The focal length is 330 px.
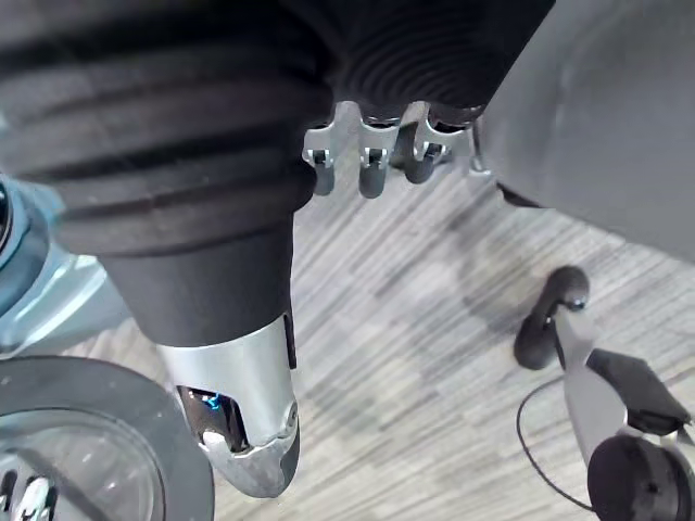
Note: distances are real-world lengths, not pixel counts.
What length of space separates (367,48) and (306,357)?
73.2cm

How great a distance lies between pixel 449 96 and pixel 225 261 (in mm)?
77

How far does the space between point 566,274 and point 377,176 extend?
1.655 feet

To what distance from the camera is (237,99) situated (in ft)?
0.144

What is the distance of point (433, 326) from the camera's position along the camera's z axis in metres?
0.626

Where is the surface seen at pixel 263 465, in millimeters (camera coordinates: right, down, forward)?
(-16, 39, 66)

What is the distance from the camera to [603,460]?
303 mm

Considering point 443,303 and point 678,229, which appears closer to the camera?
point 678,229

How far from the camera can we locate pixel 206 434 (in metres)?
0.062

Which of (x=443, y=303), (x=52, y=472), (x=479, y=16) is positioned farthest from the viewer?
(x=443, y=303)

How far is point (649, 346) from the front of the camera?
21.01 inches

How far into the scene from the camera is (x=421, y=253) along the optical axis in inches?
22.97

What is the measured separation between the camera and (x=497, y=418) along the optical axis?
2.148 ft

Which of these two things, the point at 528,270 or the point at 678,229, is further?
the point at 528,270

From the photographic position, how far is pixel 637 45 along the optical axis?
4.22 inches

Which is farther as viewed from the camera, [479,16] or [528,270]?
[528,270]

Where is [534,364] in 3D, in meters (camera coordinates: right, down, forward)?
(0.346, 0.164, 0.588)

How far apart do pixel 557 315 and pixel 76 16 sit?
0.642 meters

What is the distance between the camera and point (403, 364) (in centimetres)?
67.7

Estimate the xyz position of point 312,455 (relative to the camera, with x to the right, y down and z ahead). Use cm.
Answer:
(-7.5, 47.9, 85.8)

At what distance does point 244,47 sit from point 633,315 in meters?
0.688

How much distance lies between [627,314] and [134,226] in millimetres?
690

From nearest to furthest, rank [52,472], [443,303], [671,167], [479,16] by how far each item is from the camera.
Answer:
[479,16] → [671,167] → [52,472] → [443,303]
